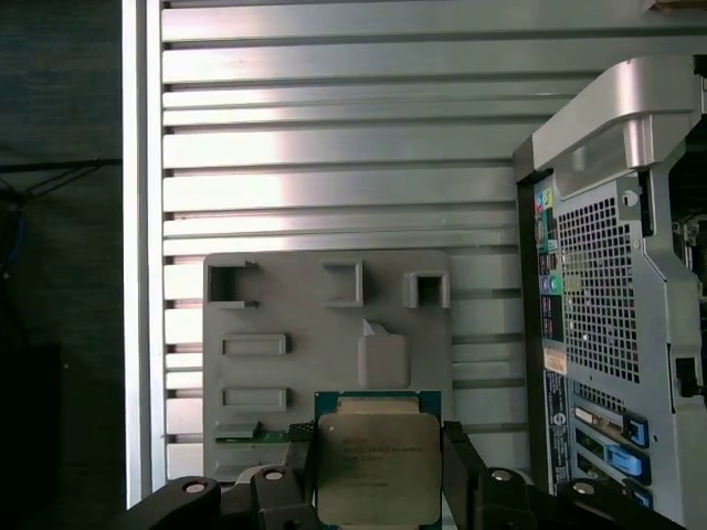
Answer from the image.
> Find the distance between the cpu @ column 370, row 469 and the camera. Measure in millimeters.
The camera is 150 millimeters from the cpu @ column 370, row 469.
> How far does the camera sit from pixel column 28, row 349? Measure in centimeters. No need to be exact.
It's about 113 centimeters away.
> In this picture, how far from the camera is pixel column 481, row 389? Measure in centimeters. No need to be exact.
Depth: 39 centimeters.
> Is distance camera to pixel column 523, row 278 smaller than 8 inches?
No
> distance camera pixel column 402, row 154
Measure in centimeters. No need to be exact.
It's about 40 centimeters away.
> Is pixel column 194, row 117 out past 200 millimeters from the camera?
Yes
